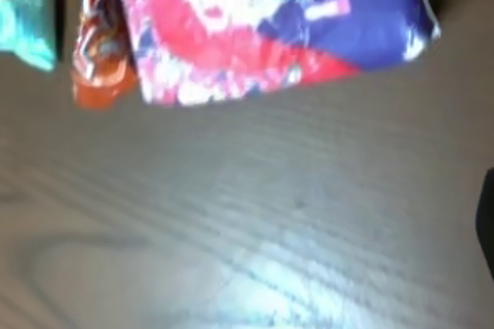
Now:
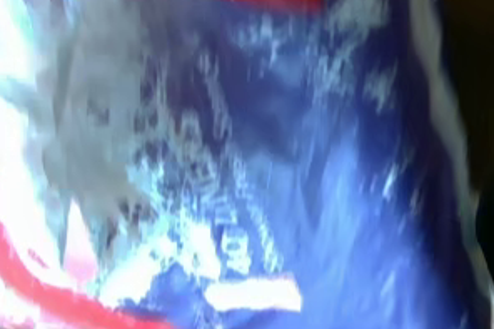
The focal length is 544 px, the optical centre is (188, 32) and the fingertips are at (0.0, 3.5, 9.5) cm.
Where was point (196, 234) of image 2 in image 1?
out of view
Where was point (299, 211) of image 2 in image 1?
out of view
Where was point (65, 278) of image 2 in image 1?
[232, 15]
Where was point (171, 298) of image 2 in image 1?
[285, 19]
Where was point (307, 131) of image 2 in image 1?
out of view
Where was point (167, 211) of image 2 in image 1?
out of view
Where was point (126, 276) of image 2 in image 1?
[266, 7]
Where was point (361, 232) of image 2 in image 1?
out of view
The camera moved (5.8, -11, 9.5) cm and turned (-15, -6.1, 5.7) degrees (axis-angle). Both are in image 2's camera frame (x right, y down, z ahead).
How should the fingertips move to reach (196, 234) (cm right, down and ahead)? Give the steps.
Match in image 1: out of view, so can't triangulate
Depth by eye ≈ 9.0 cm
Right of the camera = (x - centre x) × depth / focal length = (196 - 188) × 9.0 / 544 = 0.1 cm
Down from the camera = (y - centre y) × depth / focal length = (234 - 32) × 9.0 / 544 = 3.3 cm
From the fingertips = (right, down, depth) - fingertips = (0.1, 3.3, 9.0) - (0.0, 3.5, 9.5) = (0.1, -0.2, -0.5) cm
Would the fingertips close on that exact spot? yes
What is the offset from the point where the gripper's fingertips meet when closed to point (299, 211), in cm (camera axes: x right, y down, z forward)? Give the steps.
Match in image 1: out of view, so can't triangulate
Depth by eye ≈ 8.2 cm
Right of the camera = (x - centre x) × depth / focal length = (299 - 188) × 8.2 / 544 = 1.7 cm
Down from the camera = (y - centre y) × depth / focal length = (211 - 32) × 8.2 / 544 = 2.7 cm
From the fingertips = (right, down, depth) - fingertips = (1.7, 2.7, 8.2) - (0.0, 3.5, 9.5) = (1.7, -0.8, -1.3) cm
Would the fingertips close on that exact spot? maybe
